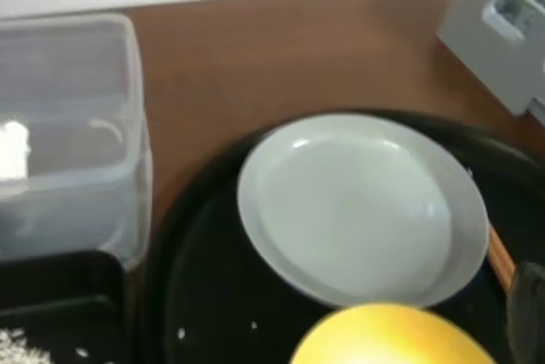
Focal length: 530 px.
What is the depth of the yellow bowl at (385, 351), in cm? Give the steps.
Real size ~ 10.2 cm
Edges: (297, 351), (485, 351)
Apparent size = 485 - 297 = 188 px
Depth = focal length * real size / apparent size = 530 * 10.2 / 188 = 28.8 cm
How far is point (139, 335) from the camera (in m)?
0.323
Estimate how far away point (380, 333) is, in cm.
30.6
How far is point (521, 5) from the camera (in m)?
0.512
